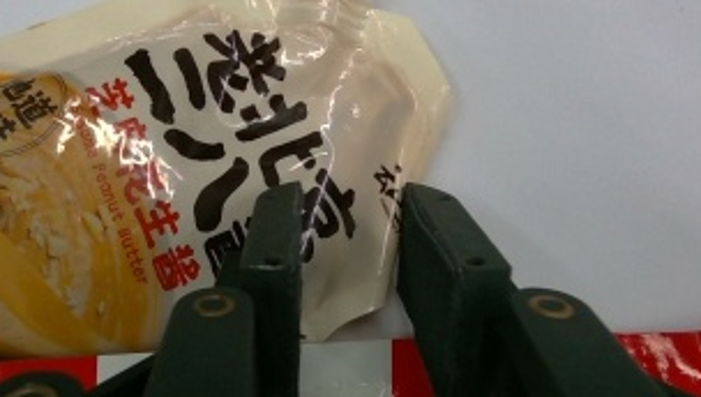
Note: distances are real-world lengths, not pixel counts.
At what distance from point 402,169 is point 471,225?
1.31 inches

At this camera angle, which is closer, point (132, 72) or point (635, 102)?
point (132, 72)

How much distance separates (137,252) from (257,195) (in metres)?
0.026

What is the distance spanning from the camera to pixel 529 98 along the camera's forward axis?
0.128 meters

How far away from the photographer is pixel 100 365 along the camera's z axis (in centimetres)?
8.8

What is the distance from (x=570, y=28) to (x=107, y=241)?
124 mm

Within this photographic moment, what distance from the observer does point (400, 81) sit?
117mm

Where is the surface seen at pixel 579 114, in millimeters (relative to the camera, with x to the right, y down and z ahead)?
(56, -21, 128)

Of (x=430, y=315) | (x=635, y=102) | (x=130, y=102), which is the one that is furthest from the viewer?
(x=635, y=102)

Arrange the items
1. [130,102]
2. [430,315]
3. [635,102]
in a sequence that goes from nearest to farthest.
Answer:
[430,315] → [130,102] → [635,102]

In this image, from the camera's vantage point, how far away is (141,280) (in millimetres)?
92

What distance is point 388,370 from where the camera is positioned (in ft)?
0.339

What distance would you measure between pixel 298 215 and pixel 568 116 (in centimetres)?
8.0

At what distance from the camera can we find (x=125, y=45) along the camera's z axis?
110 mm

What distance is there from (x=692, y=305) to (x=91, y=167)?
0.131m

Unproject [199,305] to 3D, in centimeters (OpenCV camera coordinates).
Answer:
(-2.1, 1.5, 6.7)

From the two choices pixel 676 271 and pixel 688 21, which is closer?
pixel 676 271

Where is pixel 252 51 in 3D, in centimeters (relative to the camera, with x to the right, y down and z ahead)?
(-2.3, -3.4, 11.5)

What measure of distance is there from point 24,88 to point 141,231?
4.2cm

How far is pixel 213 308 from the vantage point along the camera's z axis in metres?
0.067

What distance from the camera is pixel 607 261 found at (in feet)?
0.385

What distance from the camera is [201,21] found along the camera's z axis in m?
0.116

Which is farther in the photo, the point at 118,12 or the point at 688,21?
the point at 688,21
